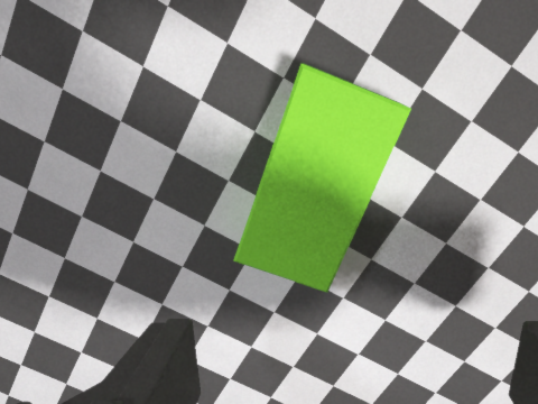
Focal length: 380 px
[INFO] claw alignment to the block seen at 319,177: 1.0 cm left, then 4.6 cm up
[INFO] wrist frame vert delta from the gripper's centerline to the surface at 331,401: 5.1 cm down
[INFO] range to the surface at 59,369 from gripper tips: 12.2 cm
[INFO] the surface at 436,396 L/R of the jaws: right
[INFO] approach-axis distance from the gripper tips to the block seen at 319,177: 1.6 cm
